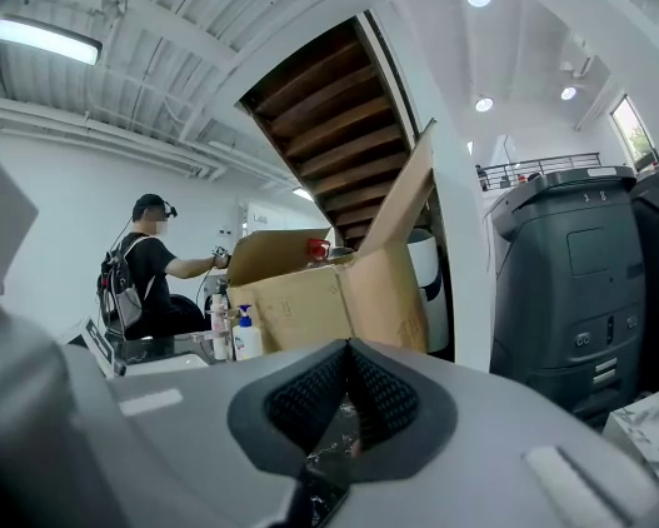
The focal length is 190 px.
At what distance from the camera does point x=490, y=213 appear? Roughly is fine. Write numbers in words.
twenty-four inches
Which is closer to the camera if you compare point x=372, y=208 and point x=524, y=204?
point x=524, y=204
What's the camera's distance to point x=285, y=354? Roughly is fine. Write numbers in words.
four inches
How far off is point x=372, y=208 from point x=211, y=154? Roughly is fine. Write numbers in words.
eighty-one inches
